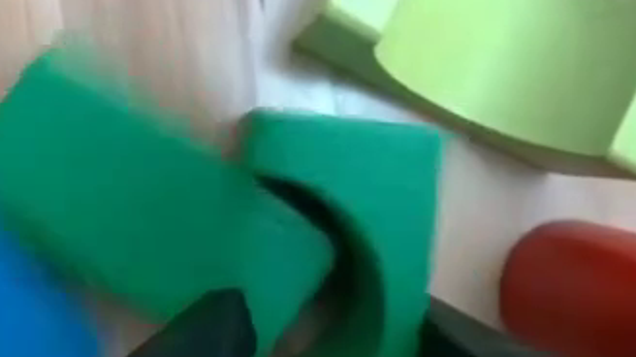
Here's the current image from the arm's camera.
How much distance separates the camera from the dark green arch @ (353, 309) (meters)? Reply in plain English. Looks like 0.109 m.
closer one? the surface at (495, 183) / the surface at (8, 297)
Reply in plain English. The surface at (8, 297), it seems.
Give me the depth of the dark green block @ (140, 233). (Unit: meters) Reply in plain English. The depth is 0.098 m.
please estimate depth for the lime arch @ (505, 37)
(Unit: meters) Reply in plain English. Close to 0.110 m.
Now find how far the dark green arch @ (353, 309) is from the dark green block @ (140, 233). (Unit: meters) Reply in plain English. I get 0.039 m.
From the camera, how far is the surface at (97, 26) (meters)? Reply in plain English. Roughly 0.109 m.
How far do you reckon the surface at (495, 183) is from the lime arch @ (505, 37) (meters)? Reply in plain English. Estimated: 0.030 m.
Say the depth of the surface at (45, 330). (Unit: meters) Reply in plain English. It's 0.096 m away.
